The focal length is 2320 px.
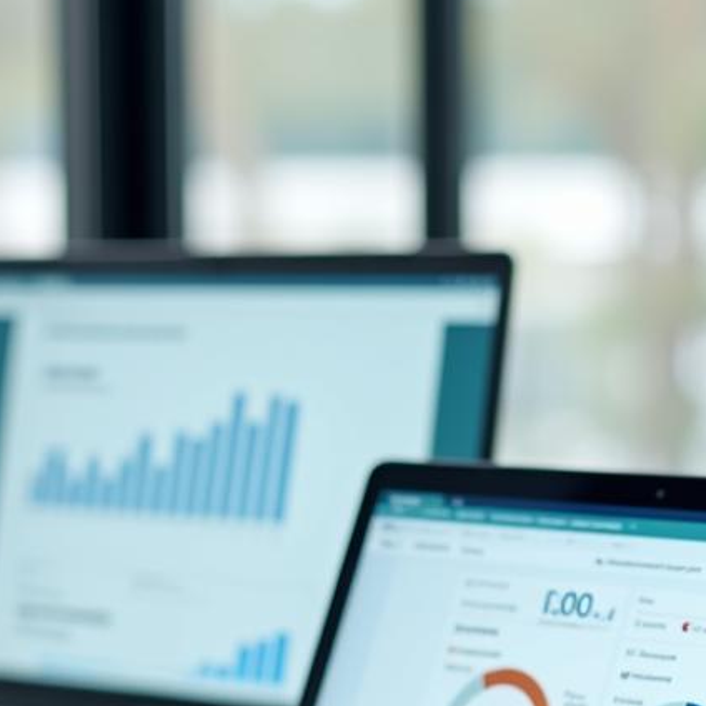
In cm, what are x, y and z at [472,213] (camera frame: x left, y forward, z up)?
(-13, 263, 15)

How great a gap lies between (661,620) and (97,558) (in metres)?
0.77

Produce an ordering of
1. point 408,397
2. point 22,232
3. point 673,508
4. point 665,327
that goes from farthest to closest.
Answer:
point 22,232 → point 665,327 → point 408,397 → point 673,508

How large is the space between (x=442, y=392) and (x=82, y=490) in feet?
1.12

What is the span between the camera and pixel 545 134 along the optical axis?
275cm

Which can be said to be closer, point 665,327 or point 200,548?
point 200,548

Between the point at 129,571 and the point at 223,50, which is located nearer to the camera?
the point at 129,571

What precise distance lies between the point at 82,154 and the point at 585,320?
2.13 feet

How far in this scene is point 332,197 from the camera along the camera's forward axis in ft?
9.63

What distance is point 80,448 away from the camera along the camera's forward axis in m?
1.83

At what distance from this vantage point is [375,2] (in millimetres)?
2899

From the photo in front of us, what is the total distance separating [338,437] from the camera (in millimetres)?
1671

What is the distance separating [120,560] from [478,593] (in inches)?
25.1

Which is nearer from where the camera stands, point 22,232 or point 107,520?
point 107,520

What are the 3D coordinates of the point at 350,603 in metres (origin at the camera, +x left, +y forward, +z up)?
(0.00, 1.24, -0.13)

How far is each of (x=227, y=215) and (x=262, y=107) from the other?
143mm

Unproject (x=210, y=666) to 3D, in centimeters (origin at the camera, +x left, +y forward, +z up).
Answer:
(11, 171, -23)

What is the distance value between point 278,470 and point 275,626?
11 centimetres

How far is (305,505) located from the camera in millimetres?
1676

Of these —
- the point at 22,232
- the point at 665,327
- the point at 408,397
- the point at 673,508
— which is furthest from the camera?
the point at 22,232

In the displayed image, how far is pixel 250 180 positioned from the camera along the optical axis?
9.79 ft

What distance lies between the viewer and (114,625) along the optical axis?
1774mm

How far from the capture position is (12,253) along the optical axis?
1.95 meters
